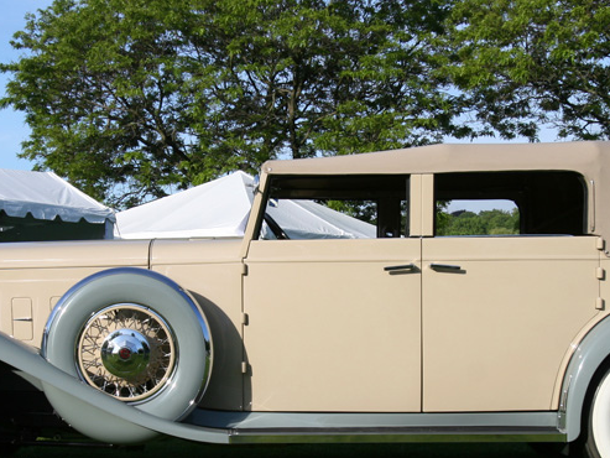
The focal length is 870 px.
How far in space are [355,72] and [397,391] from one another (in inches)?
734

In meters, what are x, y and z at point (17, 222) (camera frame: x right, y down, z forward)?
(-5.40, -0.11, 16.47)

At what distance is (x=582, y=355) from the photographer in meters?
4.81

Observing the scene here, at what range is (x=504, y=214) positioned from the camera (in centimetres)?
552

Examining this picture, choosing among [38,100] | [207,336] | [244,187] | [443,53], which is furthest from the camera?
[38,100]

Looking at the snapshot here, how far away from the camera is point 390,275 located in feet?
16.2

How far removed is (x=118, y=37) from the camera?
25764 millimetres

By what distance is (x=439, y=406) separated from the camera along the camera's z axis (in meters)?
4.91

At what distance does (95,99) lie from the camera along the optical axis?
88.6 ft

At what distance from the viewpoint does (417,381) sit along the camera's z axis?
16.1 feet

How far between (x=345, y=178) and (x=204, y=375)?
1477 millimetres

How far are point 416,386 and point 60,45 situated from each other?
23.9 metres

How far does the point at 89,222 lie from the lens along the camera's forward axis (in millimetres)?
15436

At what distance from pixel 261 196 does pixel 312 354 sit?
1.00 meters

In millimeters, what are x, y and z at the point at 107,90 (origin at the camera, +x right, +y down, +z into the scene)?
(-5969, -4128, 26747)

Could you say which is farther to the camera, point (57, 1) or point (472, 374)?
point (57, 1)

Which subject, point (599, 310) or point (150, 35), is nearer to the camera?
point (599, 310)

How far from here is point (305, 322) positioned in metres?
4.96

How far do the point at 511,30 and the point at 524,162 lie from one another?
17327 mm

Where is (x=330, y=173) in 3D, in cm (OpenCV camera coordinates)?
(15, -32, 517)

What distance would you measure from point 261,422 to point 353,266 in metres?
1.02

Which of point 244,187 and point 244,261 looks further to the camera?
point 244,187

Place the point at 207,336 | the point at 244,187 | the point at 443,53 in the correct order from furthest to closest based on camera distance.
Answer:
the point at 443,53
the point at 244,187
the point at 207,336
